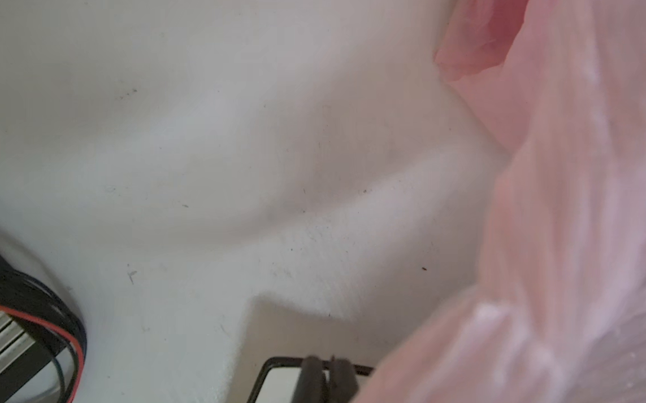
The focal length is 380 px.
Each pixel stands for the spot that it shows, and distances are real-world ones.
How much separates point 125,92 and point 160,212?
0.193 ft

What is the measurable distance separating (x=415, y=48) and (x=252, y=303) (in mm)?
164

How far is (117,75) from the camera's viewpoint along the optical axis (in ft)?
0.609

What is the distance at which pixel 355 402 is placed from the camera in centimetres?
8.1

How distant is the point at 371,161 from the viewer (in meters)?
0.217

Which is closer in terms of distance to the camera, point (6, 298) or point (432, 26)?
point (6, 298)

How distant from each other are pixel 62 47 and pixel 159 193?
0.080 metres

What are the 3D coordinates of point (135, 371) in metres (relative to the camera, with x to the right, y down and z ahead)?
(-0.095, 0.080, 0.203)

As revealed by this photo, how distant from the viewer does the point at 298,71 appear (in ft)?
0.665

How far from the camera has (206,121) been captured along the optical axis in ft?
0.643

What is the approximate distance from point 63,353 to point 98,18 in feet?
0.500

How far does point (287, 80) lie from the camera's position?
7.95 inches

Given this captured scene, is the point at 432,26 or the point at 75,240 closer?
the point at 75,240

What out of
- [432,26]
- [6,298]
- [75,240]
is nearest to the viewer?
[6,298]

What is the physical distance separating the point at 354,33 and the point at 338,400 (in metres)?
0.179

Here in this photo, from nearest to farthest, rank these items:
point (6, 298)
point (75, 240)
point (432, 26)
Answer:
point (6, 298) < point (75, 240) < point (432, 26)

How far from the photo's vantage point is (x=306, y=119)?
8.13 inches

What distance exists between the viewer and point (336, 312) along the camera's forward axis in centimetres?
22.3

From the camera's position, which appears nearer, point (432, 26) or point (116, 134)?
point (116, 134)

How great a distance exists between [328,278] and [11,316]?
0.481ft

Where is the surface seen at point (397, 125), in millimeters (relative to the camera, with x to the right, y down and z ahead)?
(44, -42, 218)

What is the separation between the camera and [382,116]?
0.215m

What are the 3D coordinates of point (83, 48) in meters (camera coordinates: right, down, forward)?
(-0.116, -0.070, 0.181)
